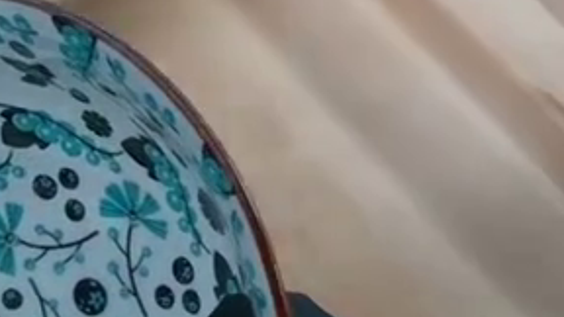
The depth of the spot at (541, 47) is 22 centimeters.
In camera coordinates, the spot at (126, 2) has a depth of 24 centimeters.
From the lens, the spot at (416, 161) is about 22 centimeters away.
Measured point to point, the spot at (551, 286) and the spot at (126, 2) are 18 centimeters apart.
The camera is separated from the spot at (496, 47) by 23 centimeters.
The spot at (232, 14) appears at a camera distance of 23 centimeters.
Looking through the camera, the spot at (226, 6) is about 24 centimeters away.
